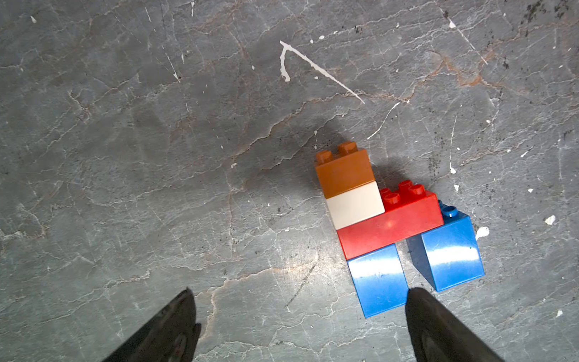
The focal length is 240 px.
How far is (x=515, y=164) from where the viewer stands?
16.1cm

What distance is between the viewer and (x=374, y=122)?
163mm

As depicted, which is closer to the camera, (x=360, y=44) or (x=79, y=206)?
(x=360, y=44)

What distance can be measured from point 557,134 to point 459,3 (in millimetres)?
110

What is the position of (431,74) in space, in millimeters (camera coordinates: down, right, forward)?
(-68, 97, 156)

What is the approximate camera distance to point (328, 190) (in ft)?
0.460

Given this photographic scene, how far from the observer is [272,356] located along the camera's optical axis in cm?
19.2

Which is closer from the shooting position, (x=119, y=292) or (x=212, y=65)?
(x=212, y=65)

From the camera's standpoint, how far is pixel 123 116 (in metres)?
0.172

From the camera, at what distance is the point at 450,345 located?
7.0cm

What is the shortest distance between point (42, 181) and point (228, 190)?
13.3 centimetres

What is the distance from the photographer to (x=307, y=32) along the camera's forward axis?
15.7 cm

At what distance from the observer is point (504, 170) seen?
0.162 meters

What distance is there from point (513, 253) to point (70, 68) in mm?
338

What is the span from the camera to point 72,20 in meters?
0.166

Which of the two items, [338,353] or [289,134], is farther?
[338,353]

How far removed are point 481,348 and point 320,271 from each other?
0.121 m

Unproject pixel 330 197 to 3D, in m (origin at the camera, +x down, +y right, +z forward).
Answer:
(0.009, 0.024, 0.140)

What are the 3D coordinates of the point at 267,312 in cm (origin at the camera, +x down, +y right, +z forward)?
(9.3, -1.6, 18.7)

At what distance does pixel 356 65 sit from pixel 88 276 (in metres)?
0.241

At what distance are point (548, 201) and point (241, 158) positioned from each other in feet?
0.735
